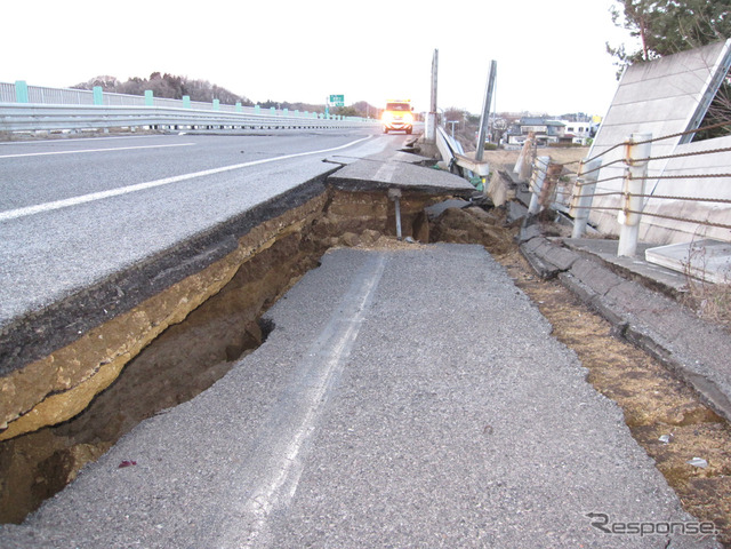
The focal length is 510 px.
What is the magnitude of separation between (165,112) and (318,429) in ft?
64.7

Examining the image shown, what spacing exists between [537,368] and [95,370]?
7.75 ft

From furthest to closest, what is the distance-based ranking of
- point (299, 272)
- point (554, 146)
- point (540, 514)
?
point (554, 146) → point (299, 272) → point (540, 514)

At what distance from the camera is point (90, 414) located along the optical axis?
9.09 ft

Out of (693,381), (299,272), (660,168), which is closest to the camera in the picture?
(693,381)

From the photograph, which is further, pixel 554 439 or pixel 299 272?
pixel 299 272

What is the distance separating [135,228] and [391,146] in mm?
13860

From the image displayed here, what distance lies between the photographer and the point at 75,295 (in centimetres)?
243

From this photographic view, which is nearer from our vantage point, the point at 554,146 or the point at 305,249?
the point at 305,249

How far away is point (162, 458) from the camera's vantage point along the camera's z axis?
221 centimetres

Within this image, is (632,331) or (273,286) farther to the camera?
(273,286)

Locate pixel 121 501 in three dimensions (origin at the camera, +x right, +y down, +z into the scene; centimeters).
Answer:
(-93, 87, 196)

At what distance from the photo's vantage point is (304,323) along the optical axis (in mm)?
3670

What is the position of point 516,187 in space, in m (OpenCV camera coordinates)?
(3.23, -1.86, 10.94)

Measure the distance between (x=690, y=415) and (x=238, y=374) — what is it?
2.41 m

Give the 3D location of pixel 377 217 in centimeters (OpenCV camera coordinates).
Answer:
(16, -76, 687)

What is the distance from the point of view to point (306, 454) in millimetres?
2199

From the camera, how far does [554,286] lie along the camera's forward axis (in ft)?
16.7

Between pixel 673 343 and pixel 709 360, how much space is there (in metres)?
0.30

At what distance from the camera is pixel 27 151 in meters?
8.65

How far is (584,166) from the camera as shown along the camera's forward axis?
711 centimetres

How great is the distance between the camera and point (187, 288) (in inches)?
128

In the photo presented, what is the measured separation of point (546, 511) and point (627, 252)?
3.71 m
